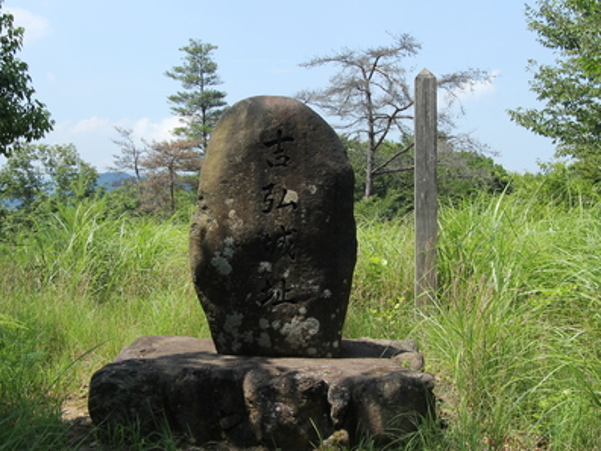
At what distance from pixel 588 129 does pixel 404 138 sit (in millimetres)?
4569

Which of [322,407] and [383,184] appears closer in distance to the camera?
[322,407]

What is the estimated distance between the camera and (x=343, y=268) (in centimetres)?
427

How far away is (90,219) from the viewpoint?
7919 mm

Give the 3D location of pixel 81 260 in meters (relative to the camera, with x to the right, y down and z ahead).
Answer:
(-2.38, 0.38, 7.15)

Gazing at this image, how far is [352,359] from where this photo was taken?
170 inches

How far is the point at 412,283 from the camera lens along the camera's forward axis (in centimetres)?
615

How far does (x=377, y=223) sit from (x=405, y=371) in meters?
4.08

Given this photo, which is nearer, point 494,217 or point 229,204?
point 229,204

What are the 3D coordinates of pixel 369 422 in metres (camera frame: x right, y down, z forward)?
(0.39, 1.10, 3.73)

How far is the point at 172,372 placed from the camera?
3963mm

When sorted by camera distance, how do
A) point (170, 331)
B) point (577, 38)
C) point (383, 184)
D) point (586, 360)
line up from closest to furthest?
point (586, 360), point (170, 331), point (577, 38), point (383, 184)

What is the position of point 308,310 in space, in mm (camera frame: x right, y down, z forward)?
(52, 541, 4230)

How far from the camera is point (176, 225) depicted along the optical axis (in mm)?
9255

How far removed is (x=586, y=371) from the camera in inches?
152

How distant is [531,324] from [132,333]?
10.6 feet

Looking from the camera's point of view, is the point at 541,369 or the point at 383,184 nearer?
the point at 541,369

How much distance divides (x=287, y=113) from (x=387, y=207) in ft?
29.7

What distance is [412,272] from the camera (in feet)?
20.3

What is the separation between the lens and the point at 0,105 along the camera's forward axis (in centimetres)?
618

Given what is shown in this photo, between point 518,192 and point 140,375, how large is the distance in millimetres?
5215

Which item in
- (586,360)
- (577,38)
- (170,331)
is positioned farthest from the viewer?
(577,38)

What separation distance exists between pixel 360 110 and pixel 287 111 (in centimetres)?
1091
